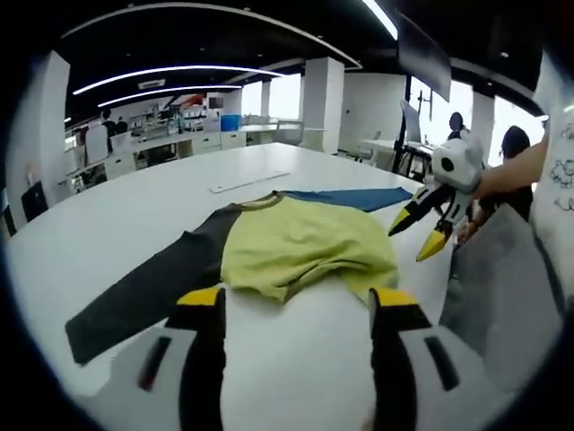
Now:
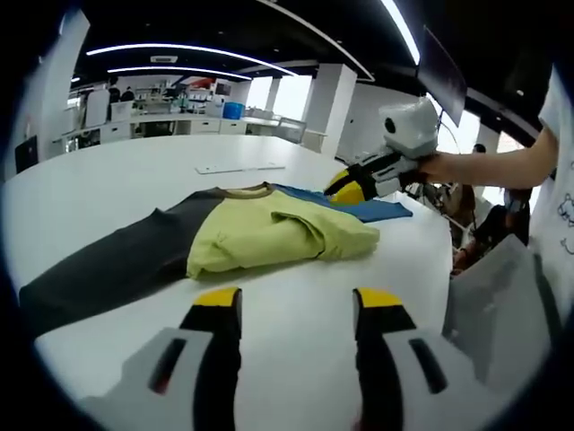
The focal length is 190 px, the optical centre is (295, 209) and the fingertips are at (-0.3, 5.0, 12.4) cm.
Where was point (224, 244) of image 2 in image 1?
[250, 254]
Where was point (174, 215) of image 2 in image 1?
[201, 234]
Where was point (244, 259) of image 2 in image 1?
[269, 267]
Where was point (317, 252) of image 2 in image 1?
[333, 252]
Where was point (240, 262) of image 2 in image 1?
[266, 267]
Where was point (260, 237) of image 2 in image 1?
[280, 243]
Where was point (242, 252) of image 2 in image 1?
[266, 258]
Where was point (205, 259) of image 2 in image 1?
[236, 268]
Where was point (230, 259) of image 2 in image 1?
[256, 266]
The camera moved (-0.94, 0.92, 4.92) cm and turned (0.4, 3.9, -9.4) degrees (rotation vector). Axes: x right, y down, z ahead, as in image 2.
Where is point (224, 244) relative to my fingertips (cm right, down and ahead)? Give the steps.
Same point in image 1: (250, 254)
Lens distortion: small
With the camera's turn undone = (250, 254) rotated by (-0.4, -3.9, 9.4) degrees = (229, 247)
Shift in x = 229 - 224 = 5 px, too small to triangulate
Estimated depth ≈ 19.3 cm
Right of the camera ≈ -7.7 cm
Down from the camera ≈ 3.8 cm
Offset = (right, down, depth) - fingertips = (-7.7, 3.8, 19.3) - (-0.3, 5.0, 12.4) = (-7.4, -1.2, 6.9) cm
If I closed now, would that point be between the fingertips? no
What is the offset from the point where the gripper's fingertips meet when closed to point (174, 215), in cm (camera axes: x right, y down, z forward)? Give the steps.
Same point in image 1: (201, 234)
Lens distortion: too large to triangulate
Estimated depth ≈ 25.0 cm
Right of the camera ≈ -18.7 cm
Down from the camera ≈ 0.9 cm
Offset = (right, down, depth) - fingertips = (-18.7, 0.9, 25.0) - (-0.3, 5.0, 12.4) = (-18.4, -4.1, 12.6) cm
If I closed now, would that point be between the fingertips? no
